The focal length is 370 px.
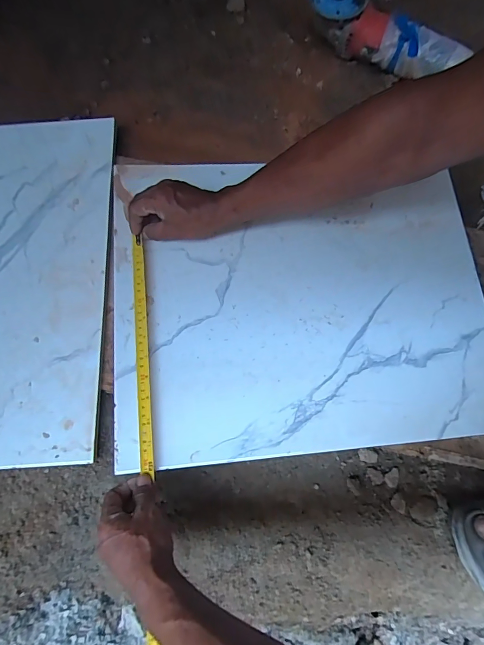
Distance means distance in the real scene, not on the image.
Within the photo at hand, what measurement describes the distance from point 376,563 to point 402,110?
475mm

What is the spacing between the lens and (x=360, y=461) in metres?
0.462

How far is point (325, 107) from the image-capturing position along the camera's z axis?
2.009 feet

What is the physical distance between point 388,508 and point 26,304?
53.2cm

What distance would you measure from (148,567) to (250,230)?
40.7cm

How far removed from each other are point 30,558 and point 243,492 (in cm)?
27.2

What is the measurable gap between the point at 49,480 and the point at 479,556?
0.529 meters

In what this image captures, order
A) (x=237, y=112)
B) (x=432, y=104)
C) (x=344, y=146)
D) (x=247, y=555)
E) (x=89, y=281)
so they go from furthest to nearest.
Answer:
(x=237, y=112) > (x=89, y=281) > (x=247, y=555) > (x=344, y=146) > (x=432, y=104)

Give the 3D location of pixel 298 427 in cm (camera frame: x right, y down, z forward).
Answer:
(6.9, 12.9, 45.0)

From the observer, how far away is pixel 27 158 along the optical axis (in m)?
0.548

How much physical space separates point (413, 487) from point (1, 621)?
532mm

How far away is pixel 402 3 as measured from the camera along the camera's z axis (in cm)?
68.1

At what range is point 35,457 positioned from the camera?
46.7 cm

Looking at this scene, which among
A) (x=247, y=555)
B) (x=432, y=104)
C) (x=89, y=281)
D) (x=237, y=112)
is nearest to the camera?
(x=432, y=104)

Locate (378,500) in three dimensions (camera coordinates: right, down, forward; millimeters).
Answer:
(168, 219, 448)

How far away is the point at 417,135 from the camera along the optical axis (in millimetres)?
287

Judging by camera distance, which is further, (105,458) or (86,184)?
(86,184)

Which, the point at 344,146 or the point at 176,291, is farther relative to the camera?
the point at 176,291

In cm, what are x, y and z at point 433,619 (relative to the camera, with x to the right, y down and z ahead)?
(23.4, 36.3, 44.6)

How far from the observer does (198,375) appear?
0.468 meters

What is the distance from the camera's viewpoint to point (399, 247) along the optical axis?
1.684 feet

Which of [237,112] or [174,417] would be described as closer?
[174,417]

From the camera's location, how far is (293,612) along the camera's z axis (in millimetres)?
429
